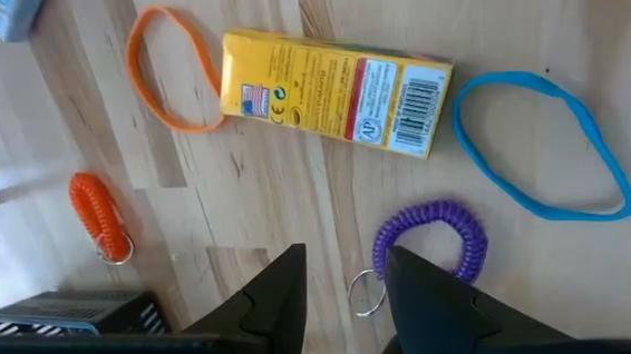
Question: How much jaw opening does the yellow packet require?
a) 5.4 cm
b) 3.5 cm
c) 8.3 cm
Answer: b) 3.5 cm

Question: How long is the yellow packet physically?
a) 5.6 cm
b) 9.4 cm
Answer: b) 9.4 cm

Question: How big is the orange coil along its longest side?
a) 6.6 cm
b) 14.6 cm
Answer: a) 6.6 cm

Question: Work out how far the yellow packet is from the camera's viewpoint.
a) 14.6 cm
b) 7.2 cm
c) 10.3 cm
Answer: a) 14.6 cm

